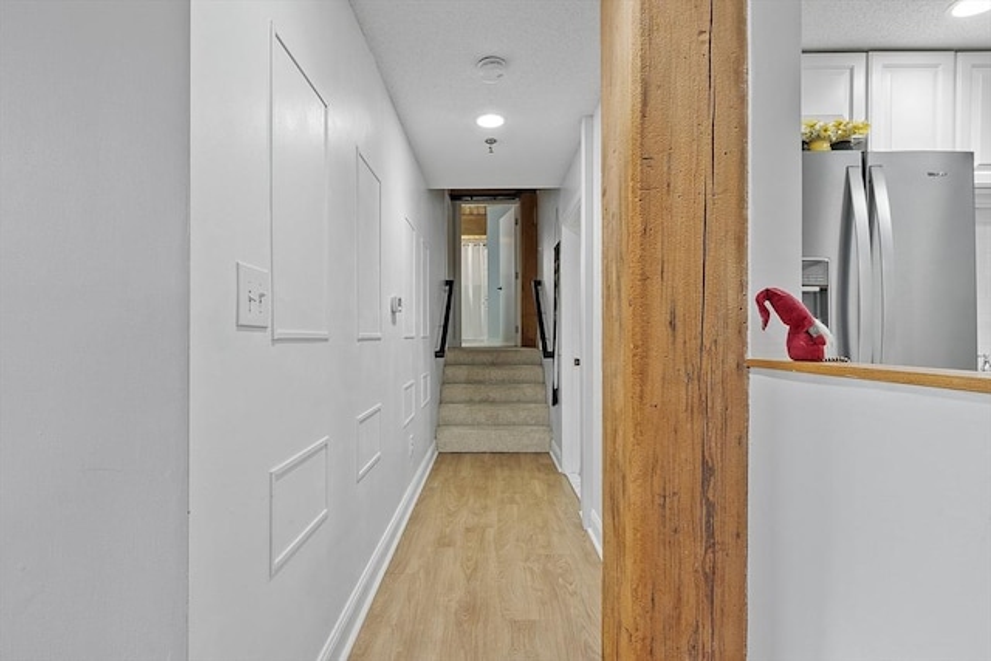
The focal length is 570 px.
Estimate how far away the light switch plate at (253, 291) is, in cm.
123.2
